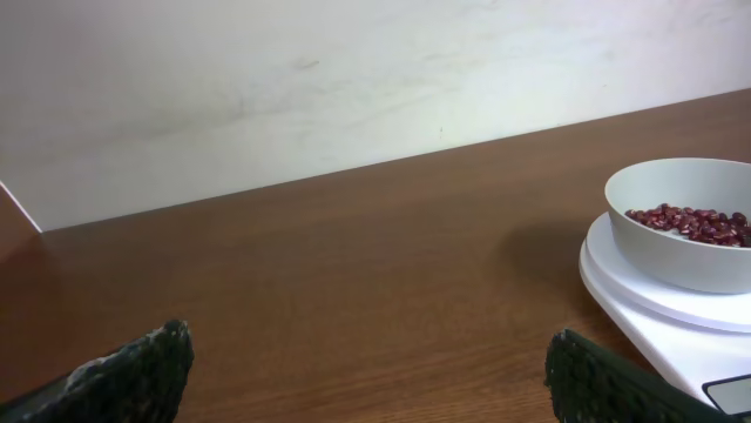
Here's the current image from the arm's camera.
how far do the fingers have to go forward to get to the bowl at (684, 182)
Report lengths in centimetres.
21.1 cm
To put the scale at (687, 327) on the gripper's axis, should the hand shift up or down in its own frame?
Down
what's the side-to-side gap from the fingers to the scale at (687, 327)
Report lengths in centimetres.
Right 19.9 cm
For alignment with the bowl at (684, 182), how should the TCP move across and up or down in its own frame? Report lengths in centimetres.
Right 24.7 cm; down 3.9 cm
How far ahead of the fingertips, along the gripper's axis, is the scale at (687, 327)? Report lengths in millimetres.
114 mm
